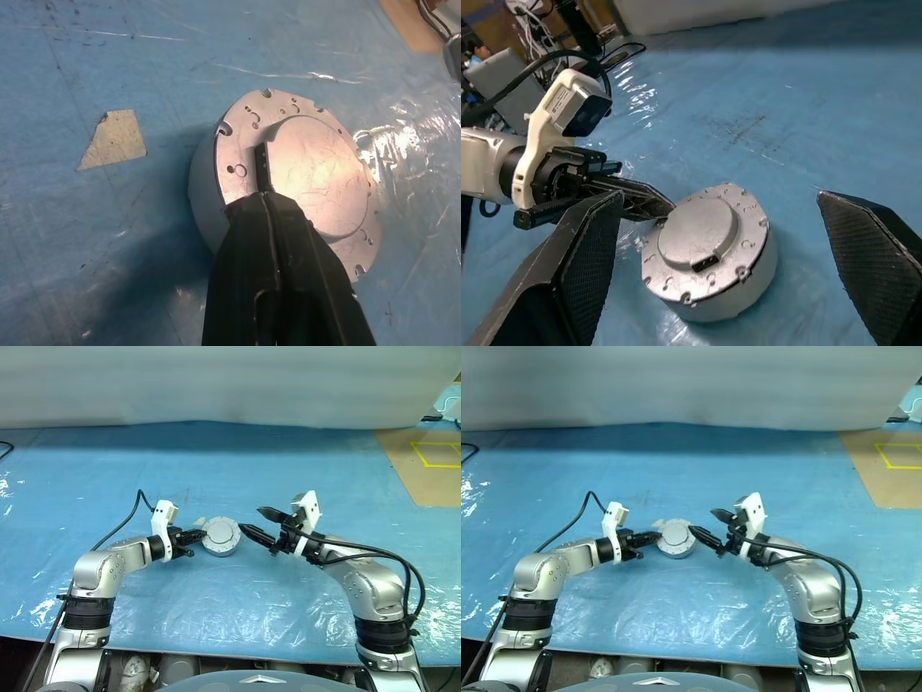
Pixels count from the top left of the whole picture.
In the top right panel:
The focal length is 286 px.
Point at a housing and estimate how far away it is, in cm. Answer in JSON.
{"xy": [709, 249], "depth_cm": 16.4}
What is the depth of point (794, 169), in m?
0.25
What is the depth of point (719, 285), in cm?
15.2
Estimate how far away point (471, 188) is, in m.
0.22
